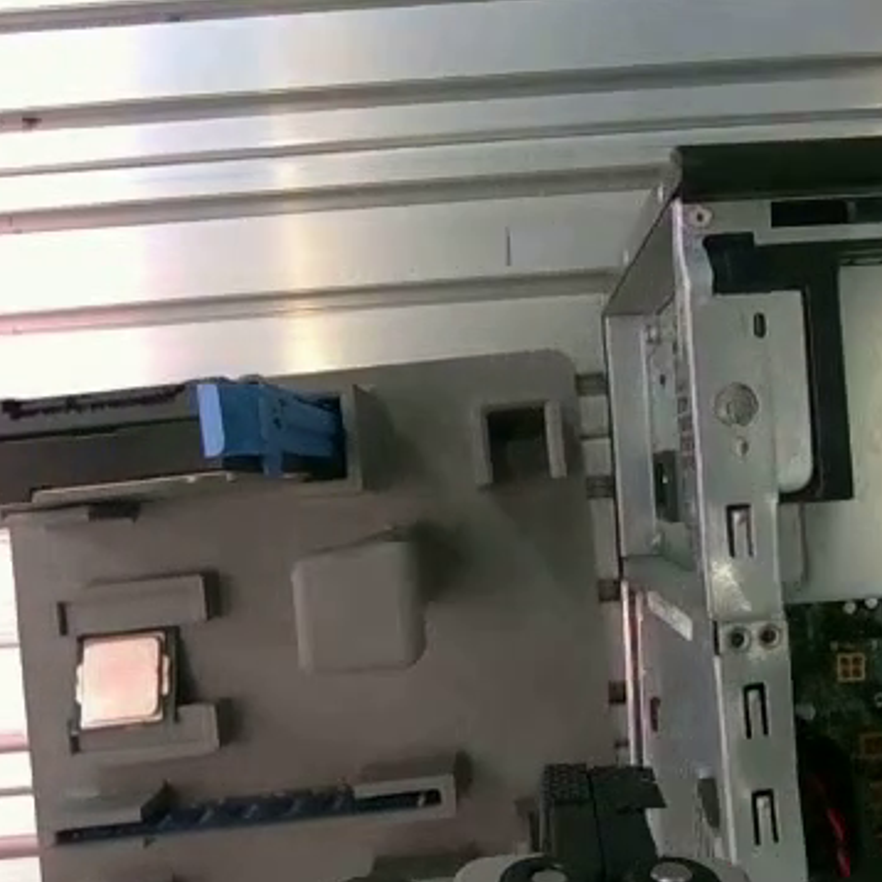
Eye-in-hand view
How much is the width of the processor chip at [121, 676]?
A) 0.9 centimeters
B) 3.3 centimeters
C) 6.4 centimeters
D) 1.7 centimeters
B

